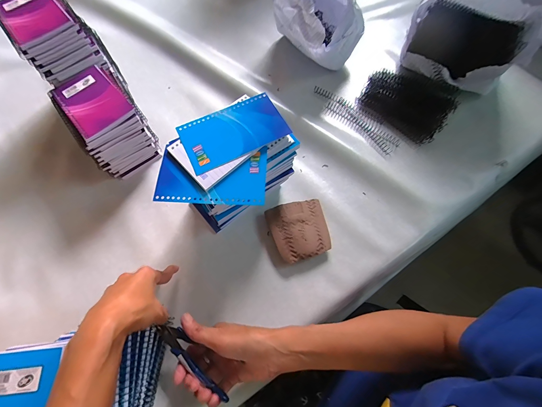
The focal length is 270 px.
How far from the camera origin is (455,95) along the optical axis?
487 millimetres

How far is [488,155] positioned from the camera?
0.481 meters

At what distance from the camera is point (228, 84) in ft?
1.800

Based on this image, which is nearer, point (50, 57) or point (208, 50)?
point (50, 57)

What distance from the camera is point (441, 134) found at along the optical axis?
18.95 inches

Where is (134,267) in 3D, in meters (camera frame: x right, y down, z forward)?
(-0.215, 0.101, 0.422)

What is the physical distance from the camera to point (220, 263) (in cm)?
41.2

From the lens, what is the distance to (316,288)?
394 millimetres

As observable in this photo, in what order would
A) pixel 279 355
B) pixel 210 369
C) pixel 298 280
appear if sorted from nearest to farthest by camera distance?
1. pixel 279 355
2. pixel 210 369
3. pixel 298 280

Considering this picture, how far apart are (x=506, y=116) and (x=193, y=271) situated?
0.659 meters

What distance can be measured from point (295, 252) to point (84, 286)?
1.078 ft

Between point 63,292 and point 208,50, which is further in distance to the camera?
point 208,50

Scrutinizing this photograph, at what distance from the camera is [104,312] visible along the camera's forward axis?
24.8cm

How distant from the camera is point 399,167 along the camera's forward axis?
46.5 centimetres

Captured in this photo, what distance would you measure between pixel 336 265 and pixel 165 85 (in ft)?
1.671

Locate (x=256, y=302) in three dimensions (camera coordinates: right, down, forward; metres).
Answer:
(-0.021, 0.144, 0.388)

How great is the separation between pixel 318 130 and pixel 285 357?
378 mm

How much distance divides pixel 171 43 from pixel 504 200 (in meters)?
1.447

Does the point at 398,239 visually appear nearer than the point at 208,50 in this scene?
Yes

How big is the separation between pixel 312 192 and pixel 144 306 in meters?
0.297

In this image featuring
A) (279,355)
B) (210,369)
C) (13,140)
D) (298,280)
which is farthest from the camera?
(13,140)

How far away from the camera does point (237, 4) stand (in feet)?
2.164

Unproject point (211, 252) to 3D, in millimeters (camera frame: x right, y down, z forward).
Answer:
(-93, 78, 419)
